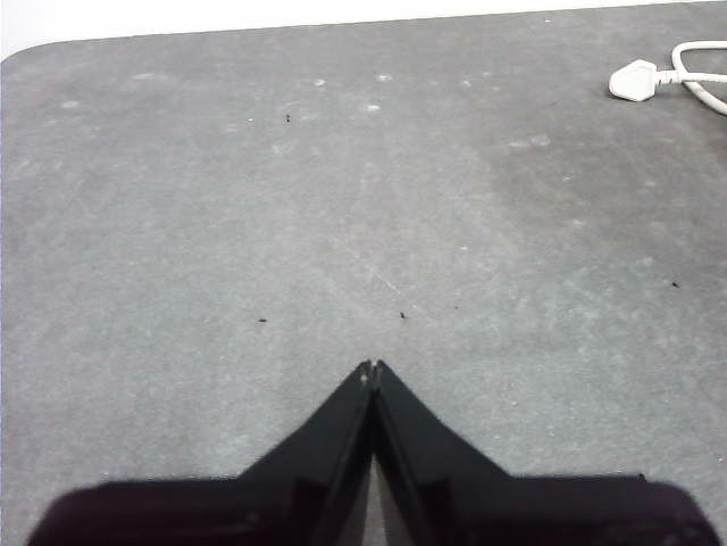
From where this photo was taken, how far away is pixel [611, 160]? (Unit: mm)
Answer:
374
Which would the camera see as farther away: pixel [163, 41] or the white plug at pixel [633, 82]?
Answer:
pixel [163, 41]
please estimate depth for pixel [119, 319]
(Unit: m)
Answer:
0.271
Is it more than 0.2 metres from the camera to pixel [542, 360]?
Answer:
Yes
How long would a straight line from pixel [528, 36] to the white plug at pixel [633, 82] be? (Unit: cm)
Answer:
17.8
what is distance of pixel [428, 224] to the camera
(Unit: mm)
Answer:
325
